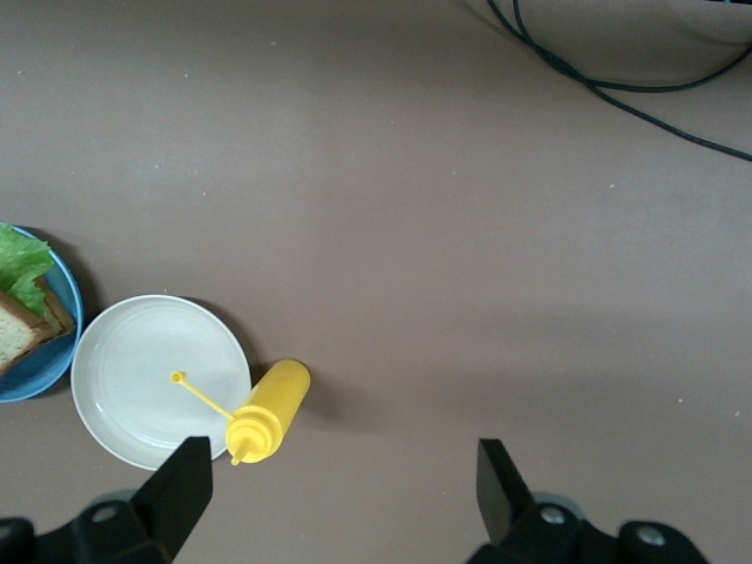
How much reach is still needed along the approach axis to get level with the yellow squeeze bottle at column 260, row 423? A rough figure will do.
20 cm
Does reaching the yellow squeeze bottle at column 260, row 423 mean moving the hand left or right?
left
